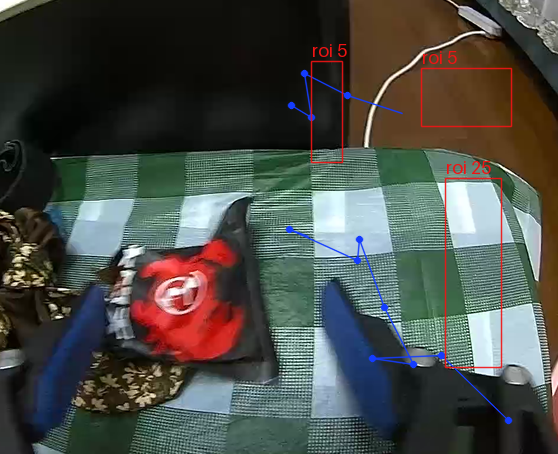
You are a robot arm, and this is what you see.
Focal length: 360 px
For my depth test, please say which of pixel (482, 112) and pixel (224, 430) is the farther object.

Pixel (482, 112).

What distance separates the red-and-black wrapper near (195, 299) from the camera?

11.1cm.

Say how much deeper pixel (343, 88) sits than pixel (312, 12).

3.4cm.

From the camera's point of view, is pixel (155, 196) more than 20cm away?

No.

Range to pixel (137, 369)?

11.3cm.

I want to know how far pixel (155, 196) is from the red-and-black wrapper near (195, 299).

7.3cm.

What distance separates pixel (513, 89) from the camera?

67.0cm.

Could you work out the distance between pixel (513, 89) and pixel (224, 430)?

88.6cm.

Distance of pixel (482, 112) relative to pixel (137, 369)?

75.6cm.

